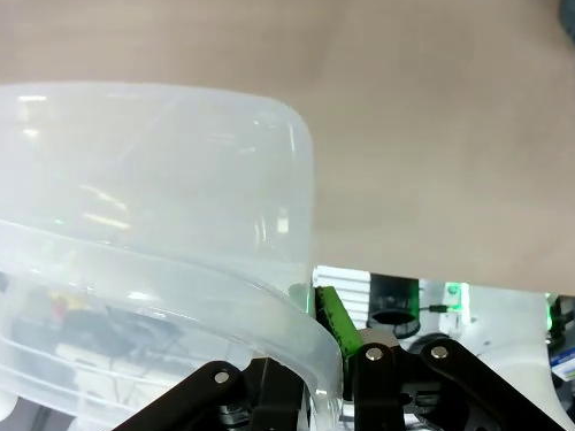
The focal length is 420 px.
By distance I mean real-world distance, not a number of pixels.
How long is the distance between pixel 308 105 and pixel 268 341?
0.748ft

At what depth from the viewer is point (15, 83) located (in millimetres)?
332

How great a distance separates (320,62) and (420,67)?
70mm

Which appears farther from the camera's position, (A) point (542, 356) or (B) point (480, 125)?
(A) point (542, 356)

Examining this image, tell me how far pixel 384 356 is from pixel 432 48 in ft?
0.718

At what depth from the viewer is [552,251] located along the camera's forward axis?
355 mm

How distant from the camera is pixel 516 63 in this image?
24.5 cm

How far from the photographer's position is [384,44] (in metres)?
0.259

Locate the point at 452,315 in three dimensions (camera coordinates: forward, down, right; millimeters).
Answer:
(591, 153, 250)

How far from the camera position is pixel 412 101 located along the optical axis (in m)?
0.285

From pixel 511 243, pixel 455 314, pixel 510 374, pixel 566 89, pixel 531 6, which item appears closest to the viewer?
pixel 531 6

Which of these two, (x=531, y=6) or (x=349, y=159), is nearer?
(x=531, y=6)

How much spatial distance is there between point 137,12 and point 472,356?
0.300 metres

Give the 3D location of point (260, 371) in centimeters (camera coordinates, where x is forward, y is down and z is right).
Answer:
(11.4, 4.4, -0.8)

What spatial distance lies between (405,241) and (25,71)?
39.5 centimetres

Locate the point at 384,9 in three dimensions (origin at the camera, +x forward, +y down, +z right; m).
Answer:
(0.242, -0.133, 0.061)

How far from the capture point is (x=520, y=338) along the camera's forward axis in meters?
0.466

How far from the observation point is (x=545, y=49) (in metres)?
0.231

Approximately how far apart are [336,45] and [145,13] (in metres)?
0.141

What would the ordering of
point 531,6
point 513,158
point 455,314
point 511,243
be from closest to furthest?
point 531,6
point 513,158
point 511,243
point 455,314

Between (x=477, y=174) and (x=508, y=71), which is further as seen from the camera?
(x=477, y=174)

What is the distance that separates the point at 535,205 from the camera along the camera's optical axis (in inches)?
12.71

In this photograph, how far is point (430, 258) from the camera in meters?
0.392
